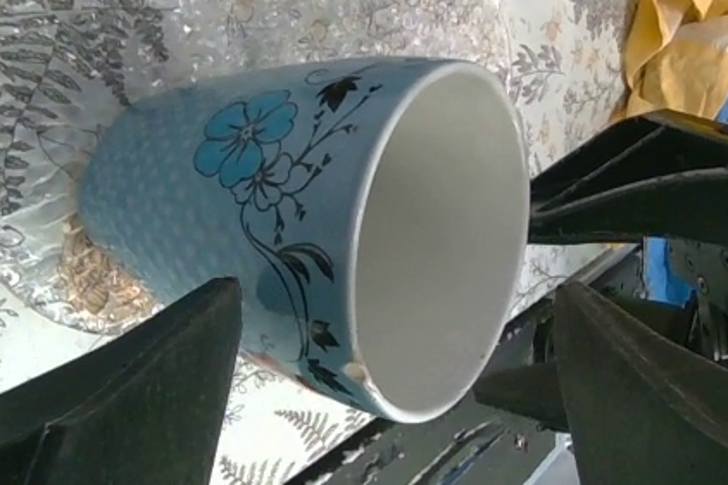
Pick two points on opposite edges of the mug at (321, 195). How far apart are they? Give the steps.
Actual size ≈ 6.9 cm
Edge pixels: (244, 350), (389, 59)
Apparent size = √((389 − 244)² + (350 − 59)²) = 325 px
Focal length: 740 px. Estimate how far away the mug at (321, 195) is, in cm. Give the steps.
Depth = focal length × actual size ÷ apparent size = 740 × 6.9 ÷ 325 = 15.7 cm
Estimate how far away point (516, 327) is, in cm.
46.9
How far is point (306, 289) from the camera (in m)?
0.142
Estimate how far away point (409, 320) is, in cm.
19.7
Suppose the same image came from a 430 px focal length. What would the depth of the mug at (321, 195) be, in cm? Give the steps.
Depth = focal length × actual size ÷ apparent size = 430 × 6.9 ÷ 325 = 9.1 cm
